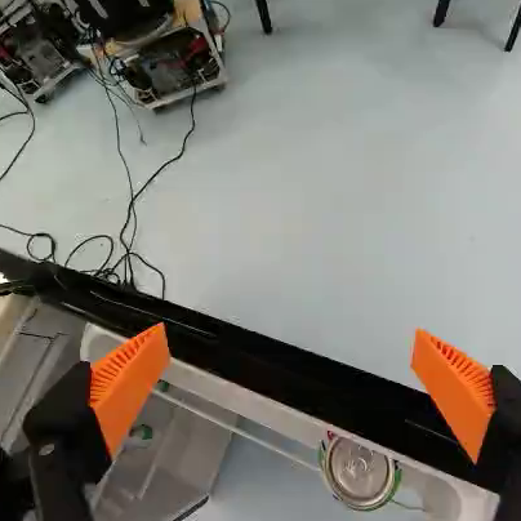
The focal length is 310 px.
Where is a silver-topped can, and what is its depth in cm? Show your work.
Position in the image: (359, 472)
Opposite edges: (320, 461), (394, 493)
Apparent span = √((394 − 320)² + (493 − 461)²) = 81 px
Physical span ≈ 5.8 cm
Distance = focal length × physical span / apparent span = 310 × 5.8 / 81 = 22.2 cm
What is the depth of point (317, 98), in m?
1.378
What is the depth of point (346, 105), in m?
1.330
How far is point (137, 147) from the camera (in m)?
1.532
